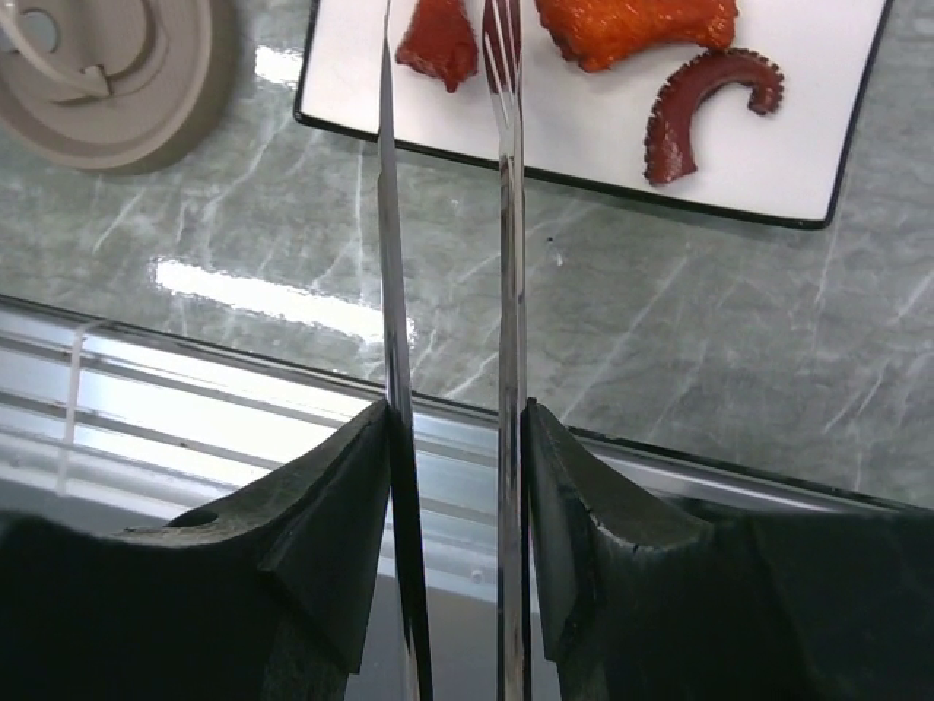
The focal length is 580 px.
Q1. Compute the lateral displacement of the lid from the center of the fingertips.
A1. Left: 15.0cm

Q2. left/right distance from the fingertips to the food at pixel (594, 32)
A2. Right: 4.5cm

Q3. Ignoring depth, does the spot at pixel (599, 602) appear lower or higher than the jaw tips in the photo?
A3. Lower

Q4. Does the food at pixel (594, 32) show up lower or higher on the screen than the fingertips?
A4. Higher

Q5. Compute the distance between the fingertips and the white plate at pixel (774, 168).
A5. 16.3cm

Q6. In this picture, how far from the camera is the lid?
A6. 24.0cm

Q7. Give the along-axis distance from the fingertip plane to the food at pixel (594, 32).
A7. 13.4cm

